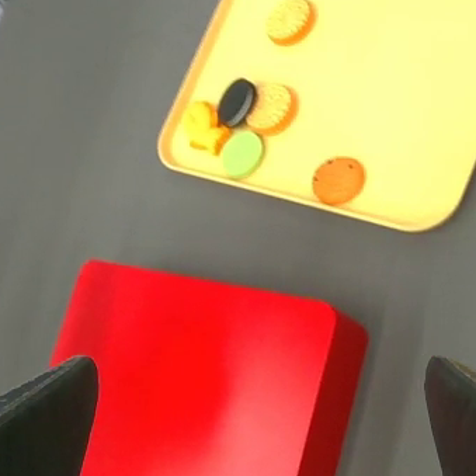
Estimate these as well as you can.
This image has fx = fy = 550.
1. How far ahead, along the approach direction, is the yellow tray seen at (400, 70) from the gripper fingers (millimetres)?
350 mm
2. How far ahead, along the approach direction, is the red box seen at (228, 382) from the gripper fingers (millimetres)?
115 mm
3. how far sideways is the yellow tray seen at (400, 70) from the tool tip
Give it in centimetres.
11.0 cm right
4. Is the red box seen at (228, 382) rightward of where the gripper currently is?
Nope
